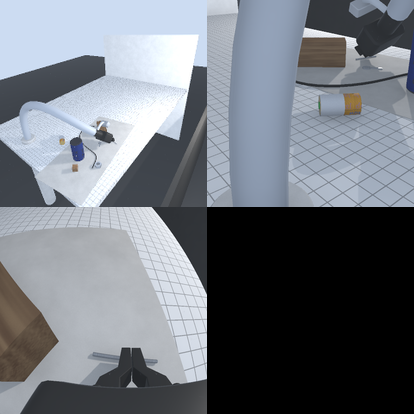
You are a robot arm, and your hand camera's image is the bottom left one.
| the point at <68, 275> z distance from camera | 15.1 cm |
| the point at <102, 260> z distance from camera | 17.1 cm |
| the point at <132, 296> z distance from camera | 15.0 cm |
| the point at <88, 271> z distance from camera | 15.8 cm |
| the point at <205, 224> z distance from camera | 35.1 cm |
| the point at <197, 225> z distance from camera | 39.3 cm |
